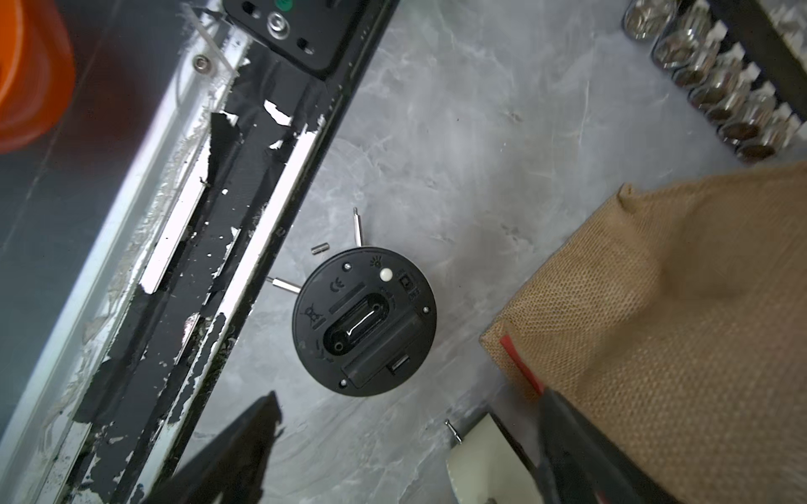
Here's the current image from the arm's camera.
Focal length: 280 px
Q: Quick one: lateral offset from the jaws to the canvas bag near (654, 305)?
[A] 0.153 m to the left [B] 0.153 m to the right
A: B
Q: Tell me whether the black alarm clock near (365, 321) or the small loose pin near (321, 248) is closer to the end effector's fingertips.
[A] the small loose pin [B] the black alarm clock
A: B
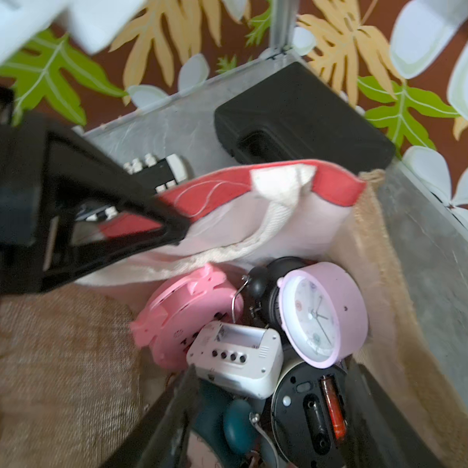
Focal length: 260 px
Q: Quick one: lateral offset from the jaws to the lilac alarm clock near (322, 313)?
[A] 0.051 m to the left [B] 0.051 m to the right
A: B
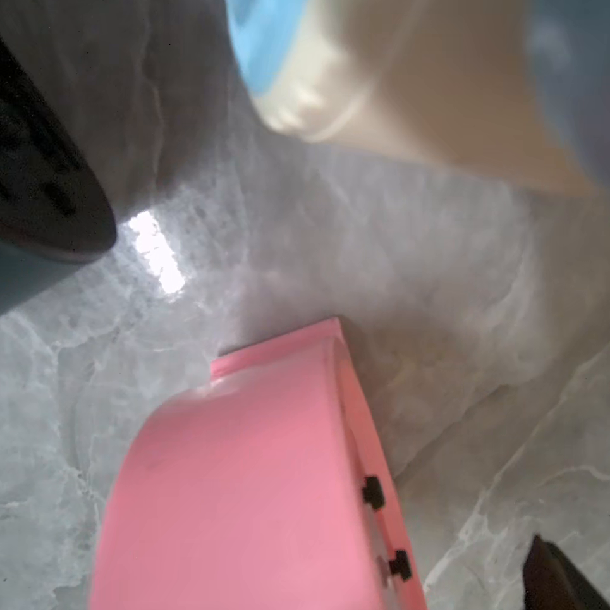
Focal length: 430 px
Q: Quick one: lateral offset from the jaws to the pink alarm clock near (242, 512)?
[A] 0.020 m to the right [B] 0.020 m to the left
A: B
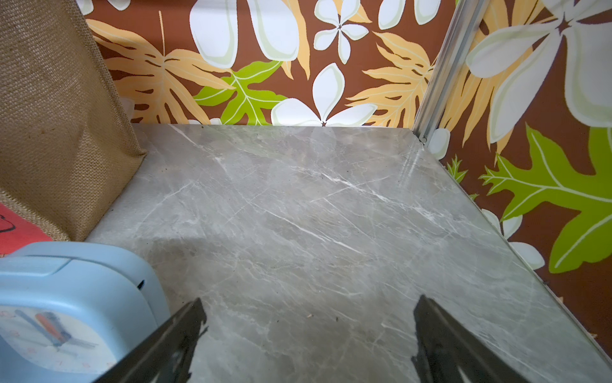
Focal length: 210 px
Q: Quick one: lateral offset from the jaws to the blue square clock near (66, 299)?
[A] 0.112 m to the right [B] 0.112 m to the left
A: B
